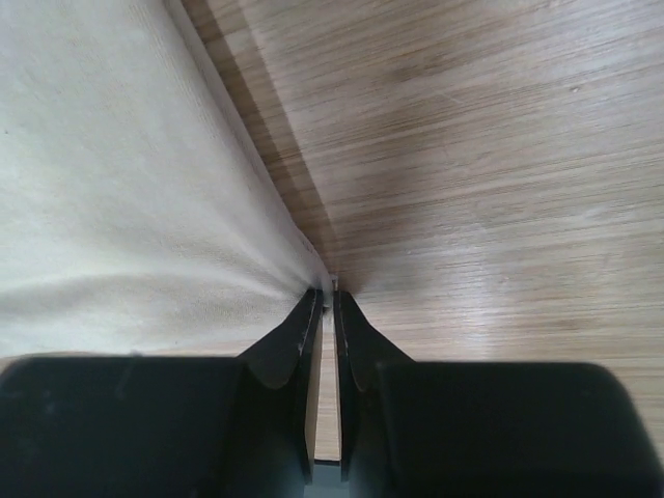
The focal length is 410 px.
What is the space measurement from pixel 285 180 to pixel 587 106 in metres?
0.08

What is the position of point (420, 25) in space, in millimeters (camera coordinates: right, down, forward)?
(19, -48, 86)

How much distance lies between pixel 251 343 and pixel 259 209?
0.245ft

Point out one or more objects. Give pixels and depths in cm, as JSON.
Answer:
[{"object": "tan t-shirt", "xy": [114, 187], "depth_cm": 12.8}]

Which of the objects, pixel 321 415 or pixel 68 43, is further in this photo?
pixel 321 415

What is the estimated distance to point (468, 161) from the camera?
0.10m

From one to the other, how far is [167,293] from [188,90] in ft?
0.28

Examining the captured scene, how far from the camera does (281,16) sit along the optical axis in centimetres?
9.1

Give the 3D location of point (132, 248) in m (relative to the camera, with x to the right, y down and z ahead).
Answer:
(-0.072, 0.000, 0.145)

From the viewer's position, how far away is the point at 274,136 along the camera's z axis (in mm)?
112

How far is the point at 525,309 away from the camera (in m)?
0.13

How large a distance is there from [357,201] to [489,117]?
0.139ft

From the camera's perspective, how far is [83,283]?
168 millimetres

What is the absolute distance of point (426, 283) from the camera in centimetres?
13.6

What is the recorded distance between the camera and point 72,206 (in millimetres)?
138

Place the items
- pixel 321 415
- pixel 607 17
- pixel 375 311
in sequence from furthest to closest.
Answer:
pixel 321 415, pixel 375 311, pixel 607 17

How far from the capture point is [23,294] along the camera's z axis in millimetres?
182
